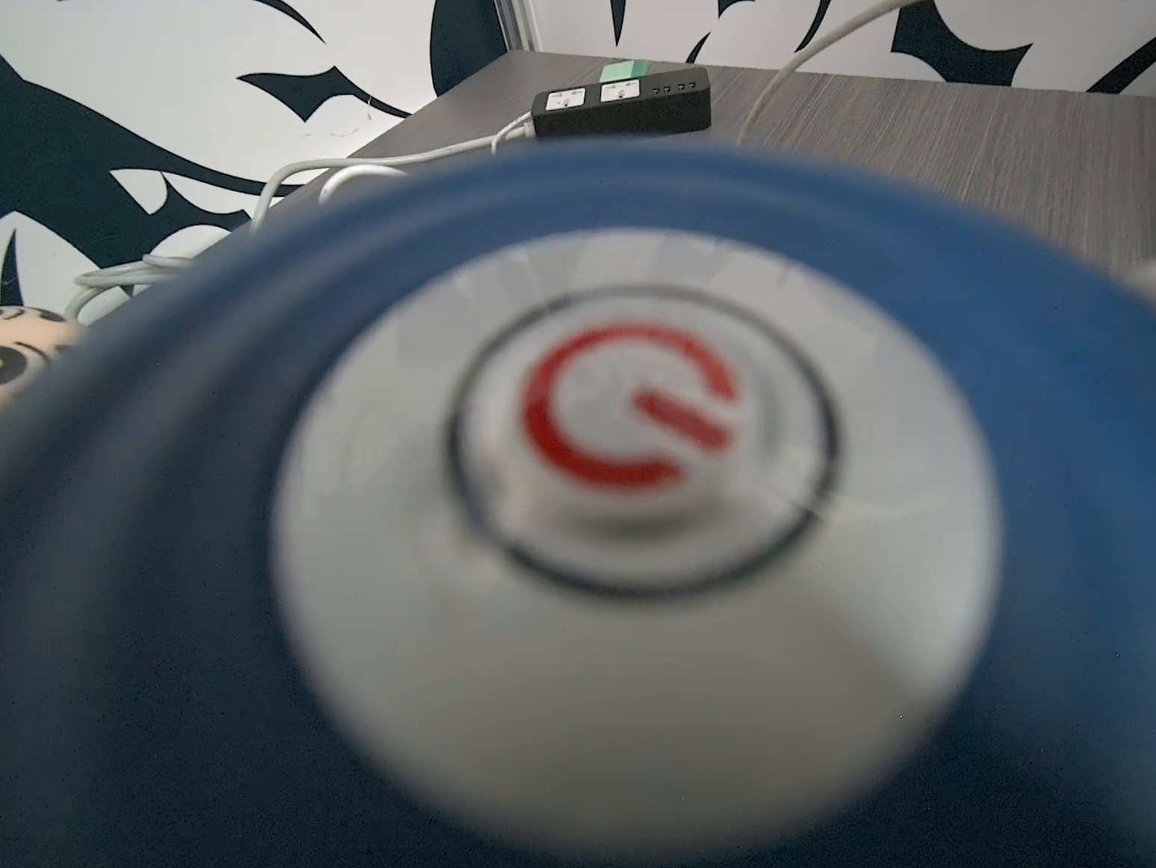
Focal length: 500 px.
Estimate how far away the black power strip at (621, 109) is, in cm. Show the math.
Actual size ≈ 15.4 cm
Edge pixels: (533, 123), (709, 96)
Apparent size = sqrt((709 - 533)^2 + (123 - 96)^2) = 178 px
Distance = focal length * actual size / apparent size = 500 * 15.4 / 178 = 43.3 cm
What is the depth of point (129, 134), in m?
0.41
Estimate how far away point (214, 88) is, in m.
0.45
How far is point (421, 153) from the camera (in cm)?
50.4
